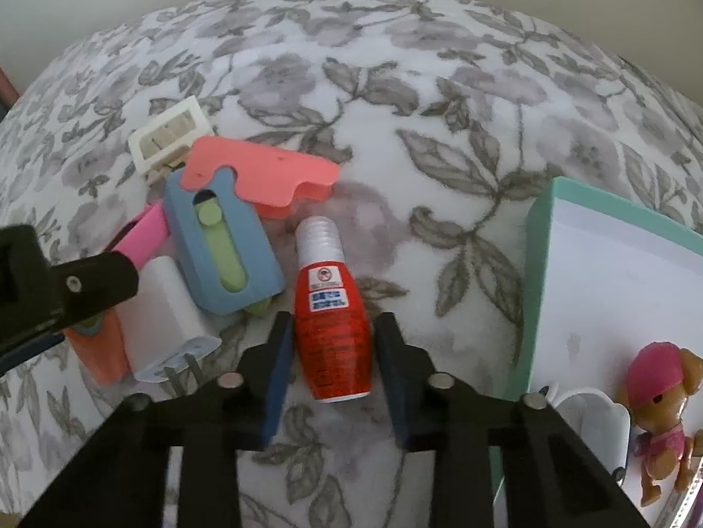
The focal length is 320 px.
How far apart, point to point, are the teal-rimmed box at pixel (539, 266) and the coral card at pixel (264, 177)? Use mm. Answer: About 120 mm.
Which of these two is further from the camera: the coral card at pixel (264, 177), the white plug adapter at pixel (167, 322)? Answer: The coral card.
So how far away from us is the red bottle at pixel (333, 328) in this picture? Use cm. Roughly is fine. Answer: About 11 cm.
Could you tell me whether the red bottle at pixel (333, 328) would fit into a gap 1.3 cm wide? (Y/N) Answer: N.
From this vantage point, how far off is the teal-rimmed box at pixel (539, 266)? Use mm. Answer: About 102 mm.
